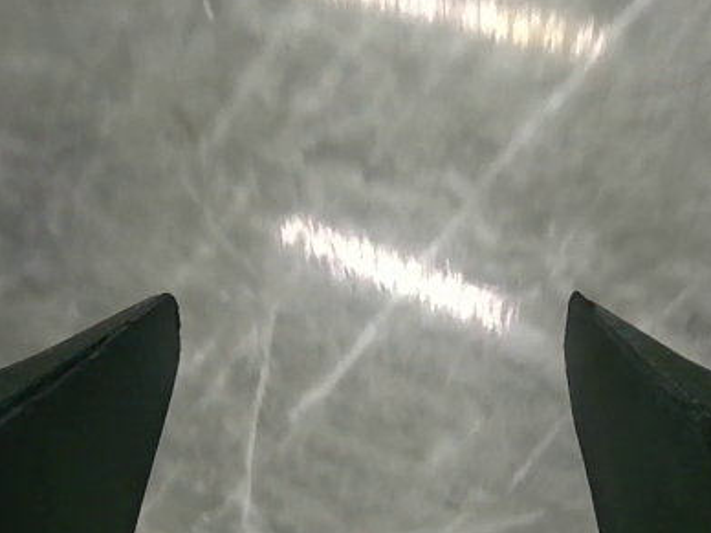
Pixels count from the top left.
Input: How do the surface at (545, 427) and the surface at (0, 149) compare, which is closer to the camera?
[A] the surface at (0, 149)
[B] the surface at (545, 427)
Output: [B] the surface at (545, 427)
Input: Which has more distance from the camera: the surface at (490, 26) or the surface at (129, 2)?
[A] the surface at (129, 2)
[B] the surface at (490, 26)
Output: [A] the surface at (129, 2)
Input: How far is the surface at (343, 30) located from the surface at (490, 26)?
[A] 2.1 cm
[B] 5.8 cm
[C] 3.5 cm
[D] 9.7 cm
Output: [B] 5.8 cm
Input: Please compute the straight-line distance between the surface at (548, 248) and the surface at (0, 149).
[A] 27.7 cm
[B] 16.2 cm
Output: [A] 27.7 cm
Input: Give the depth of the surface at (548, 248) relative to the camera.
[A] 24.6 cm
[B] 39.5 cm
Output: [A] 24.6 cm
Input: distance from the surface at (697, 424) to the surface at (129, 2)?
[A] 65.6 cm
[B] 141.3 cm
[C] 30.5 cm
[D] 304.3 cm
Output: [C] 30.5 cm
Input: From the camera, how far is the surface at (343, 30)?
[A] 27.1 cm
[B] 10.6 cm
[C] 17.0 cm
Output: [A] 27.1 cm
